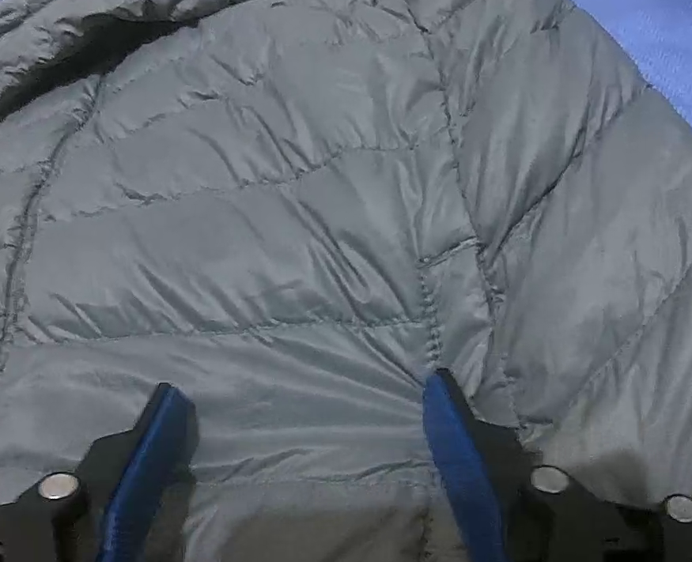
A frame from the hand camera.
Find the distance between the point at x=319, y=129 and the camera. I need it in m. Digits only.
0.155
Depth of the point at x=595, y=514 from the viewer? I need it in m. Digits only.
0.065
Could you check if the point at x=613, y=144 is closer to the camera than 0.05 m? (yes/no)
no
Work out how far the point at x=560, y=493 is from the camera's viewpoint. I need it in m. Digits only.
0.069
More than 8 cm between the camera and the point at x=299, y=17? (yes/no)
yes
